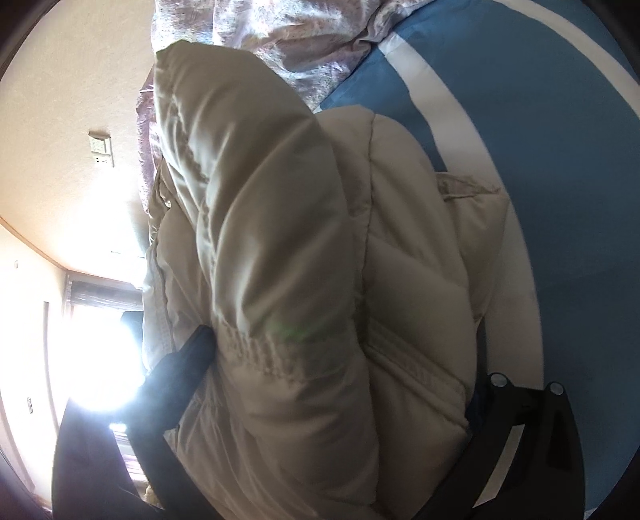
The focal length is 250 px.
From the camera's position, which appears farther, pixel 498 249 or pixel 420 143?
pixel 420 143

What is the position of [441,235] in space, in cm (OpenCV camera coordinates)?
(4.5, -0.9, 8.1)

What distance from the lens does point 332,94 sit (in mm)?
244

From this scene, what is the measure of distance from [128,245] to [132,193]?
1.714ft

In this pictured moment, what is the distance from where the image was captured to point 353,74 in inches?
8.42

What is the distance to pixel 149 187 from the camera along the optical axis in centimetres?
55.0

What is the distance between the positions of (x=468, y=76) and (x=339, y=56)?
160 mm

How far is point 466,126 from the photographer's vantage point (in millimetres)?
106

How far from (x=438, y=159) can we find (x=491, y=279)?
75mm

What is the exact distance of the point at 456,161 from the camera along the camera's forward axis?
4.37 inches

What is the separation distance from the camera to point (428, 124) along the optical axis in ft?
0.421

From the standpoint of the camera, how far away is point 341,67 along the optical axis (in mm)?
208

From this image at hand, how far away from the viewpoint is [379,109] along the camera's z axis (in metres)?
0.172

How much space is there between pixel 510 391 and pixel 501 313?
37 mm

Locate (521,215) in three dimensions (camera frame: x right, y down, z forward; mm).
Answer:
(89, -20, 79)

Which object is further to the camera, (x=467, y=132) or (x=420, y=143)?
(x=420, y=143)

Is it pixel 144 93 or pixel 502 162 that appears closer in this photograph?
pixel 502 162
